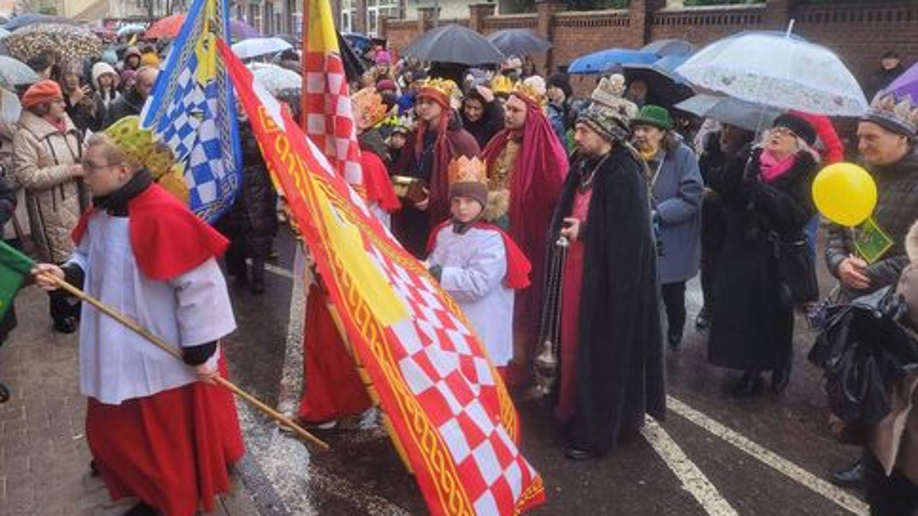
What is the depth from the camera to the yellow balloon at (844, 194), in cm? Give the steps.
Edge pixels: (811, 194), (877, 194)
Real size parallel to the image plane ≈ 28.9 cm
Size in the image = 877 − 811 = 66 px
Focal length ≈ 790 px
Depth = focal length × real size / size in the image = 790 × 28.9 / 66 = 345.9 cm
